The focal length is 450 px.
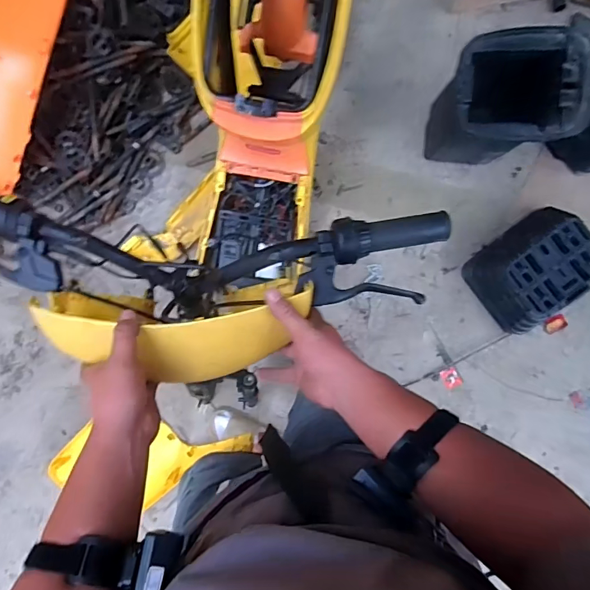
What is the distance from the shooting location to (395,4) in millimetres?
1359

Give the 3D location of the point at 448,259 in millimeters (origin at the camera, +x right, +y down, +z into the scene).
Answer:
(457, -102, 1363)

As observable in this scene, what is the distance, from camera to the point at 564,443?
1.37m

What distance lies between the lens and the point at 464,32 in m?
1.35

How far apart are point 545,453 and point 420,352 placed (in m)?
0.50

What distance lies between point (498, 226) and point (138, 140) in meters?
1.10

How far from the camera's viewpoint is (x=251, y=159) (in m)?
1.18

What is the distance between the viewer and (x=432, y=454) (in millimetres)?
394

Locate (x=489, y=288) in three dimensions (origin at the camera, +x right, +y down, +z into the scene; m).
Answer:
(0.558, -0.014, 1.308)

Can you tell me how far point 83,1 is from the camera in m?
1.20

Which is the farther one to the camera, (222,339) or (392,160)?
(392,160)

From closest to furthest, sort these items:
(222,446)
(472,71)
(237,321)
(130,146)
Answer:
(237,321), (472,71), (222,446), (130,146)

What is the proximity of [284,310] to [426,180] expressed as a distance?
106.0 centimetres

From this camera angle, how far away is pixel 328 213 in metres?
1.35

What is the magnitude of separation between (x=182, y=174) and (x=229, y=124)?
1.662 ft

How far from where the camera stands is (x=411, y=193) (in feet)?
4.54

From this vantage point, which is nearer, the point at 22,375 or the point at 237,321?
the point at 237,321

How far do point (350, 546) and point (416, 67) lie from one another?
1.37 metres

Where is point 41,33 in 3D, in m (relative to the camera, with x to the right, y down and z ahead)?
(-0.641, -0.654, 1.172)

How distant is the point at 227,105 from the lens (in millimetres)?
882

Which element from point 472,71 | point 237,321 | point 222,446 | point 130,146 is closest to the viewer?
point 237,321

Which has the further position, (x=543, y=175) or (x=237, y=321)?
(x=543, y=175)

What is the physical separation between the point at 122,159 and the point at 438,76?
0.95 metres
